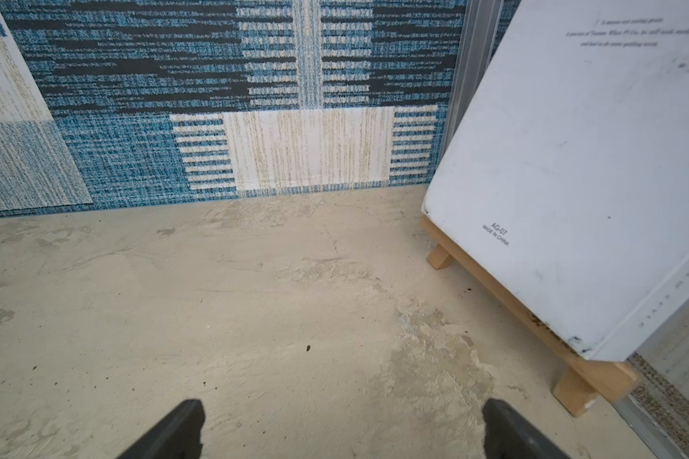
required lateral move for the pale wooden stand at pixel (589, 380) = right
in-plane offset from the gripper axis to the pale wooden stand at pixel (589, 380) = right 15 centimeters / down 6 centimeters
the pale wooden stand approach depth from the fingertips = 6 centimeters
